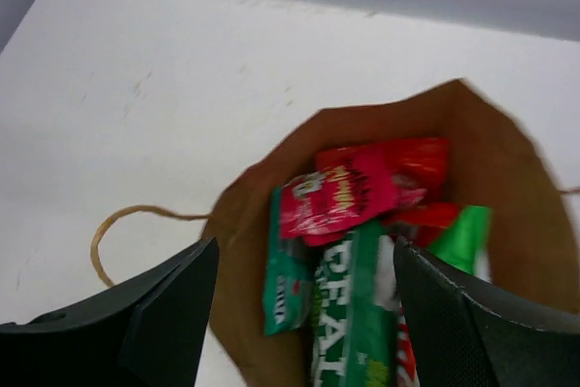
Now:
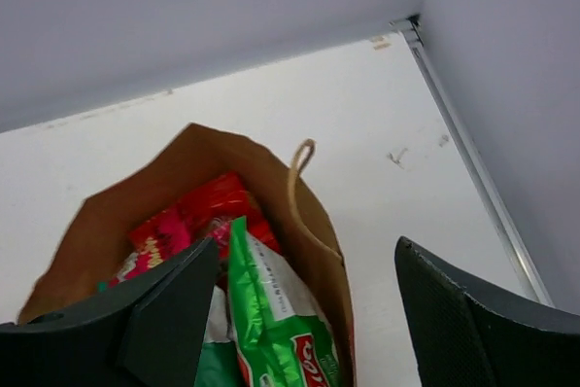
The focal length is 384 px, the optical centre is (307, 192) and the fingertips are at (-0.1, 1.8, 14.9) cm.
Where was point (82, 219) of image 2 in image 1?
[310, 124]
